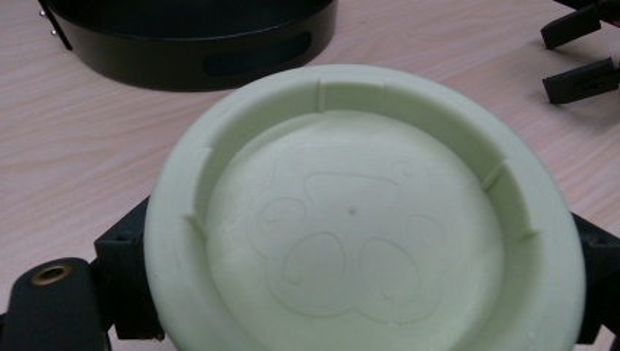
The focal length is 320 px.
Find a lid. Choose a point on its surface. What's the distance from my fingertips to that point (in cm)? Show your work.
Where the fingertips would meet: pixel (337, 196), depth ~ 11.4 cm
Lid: pixel (360, 227), depth ~ 7.4 cm
Ahead = object depth - fingertip depth = 7.4 - 11.4 = -4.0 cm
Right of the fingertips ~ 0.2 cm
Down from the fingertips ~ 0.5 cm
Total distance = sqrt(ahead**2 + right**2 + down**2) = sqrt((-4.0)**2 + 0.2**2 + 0.5**2) = 4.0 cm
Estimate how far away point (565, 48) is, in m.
0.31
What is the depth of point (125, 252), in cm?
6.1
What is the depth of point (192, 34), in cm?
28.8
